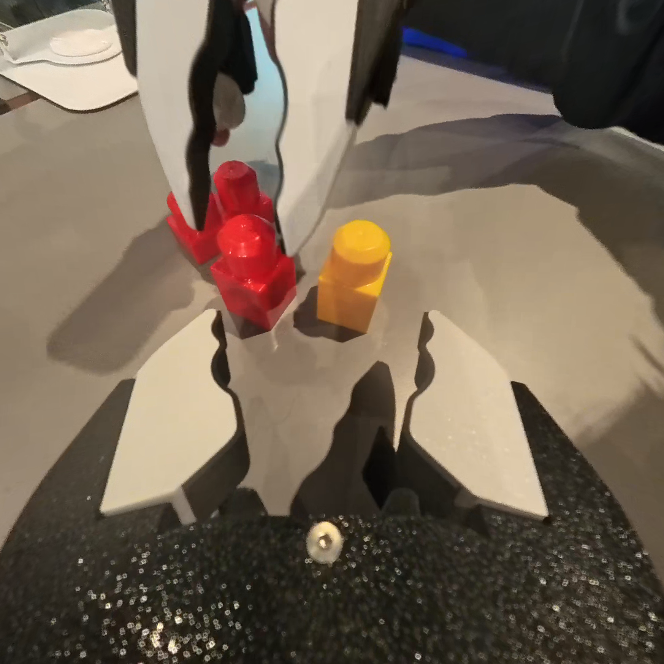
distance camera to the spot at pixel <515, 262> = 22cm
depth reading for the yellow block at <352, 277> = 14cm
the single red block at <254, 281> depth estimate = 15cm
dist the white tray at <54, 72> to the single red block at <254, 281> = 38cm
